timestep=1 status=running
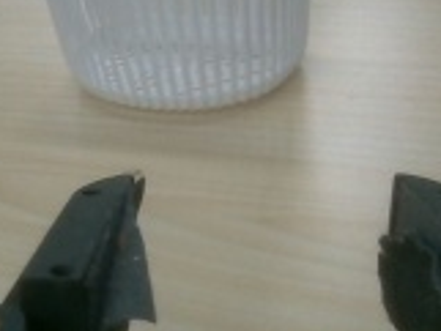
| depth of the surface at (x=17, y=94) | 30 cm |
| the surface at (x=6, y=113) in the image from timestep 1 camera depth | 29 cm |
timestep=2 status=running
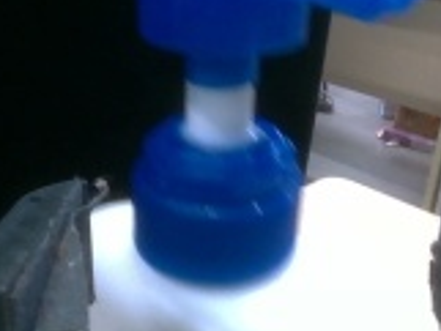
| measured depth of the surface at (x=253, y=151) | 12 cm |
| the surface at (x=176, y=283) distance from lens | 13 cm |
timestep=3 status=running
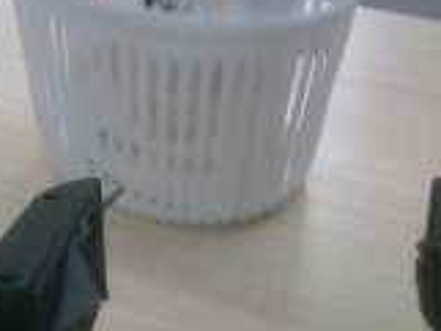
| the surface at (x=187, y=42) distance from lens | 21 cm |
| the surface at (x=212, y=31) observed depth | 21 cm |
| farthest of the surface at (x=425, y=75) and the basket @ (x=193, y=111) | the surface at (x=425, y=75) |
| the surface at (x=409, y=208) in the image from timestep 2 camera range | 57 cm |
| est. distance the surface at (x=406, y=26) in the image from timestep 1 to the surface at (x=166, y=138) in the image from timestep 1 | 15 cm |
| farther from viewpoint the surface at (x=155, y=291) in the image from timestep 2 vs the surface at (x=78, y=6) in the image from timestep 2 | the surface at (x=78, y=6) in the image from timestep 2 |
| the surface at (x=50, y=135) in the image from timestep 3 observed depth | 26 cm |
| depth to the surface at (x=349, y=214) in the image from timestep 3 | 27 cm |
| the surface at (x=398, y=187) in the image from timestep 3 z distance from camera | 29 cm |
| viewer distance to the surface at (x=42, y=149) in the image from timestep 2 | 129 cm |
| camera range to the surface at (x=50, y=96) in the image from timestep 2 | 126 cm |
